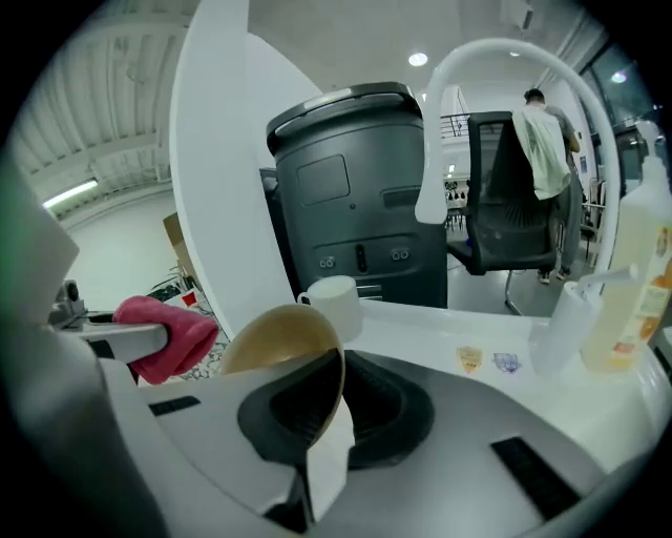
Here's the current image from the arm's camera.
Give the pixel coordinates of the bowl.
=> (275, 340)
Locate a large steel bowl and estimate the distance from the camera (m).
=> not in view
